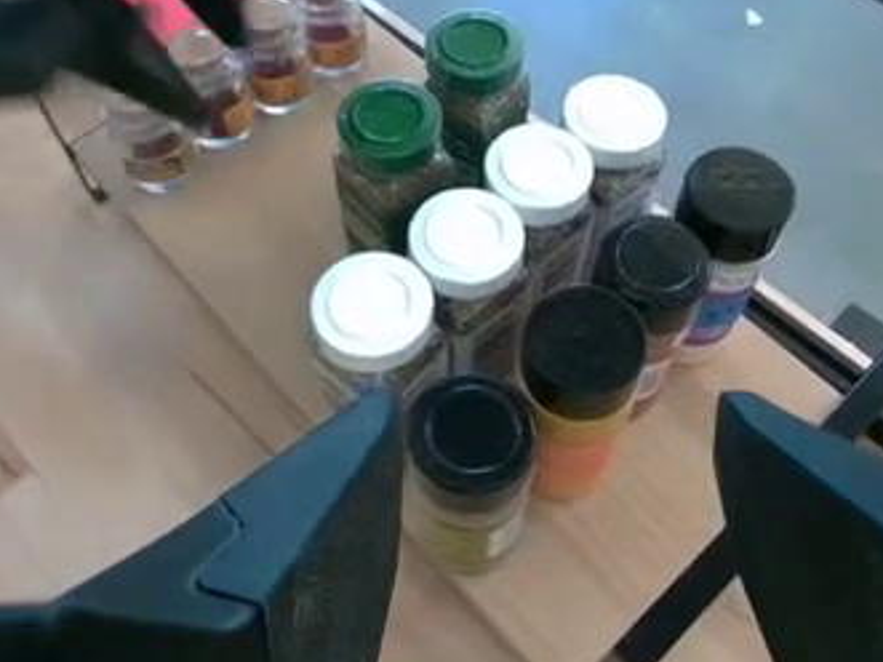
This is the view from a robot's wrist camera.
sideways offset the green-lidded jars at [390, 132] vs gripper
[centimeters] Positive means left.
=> +5.0
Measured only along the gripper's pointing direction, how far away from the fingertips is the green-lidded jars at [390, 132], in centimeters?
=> 26.4
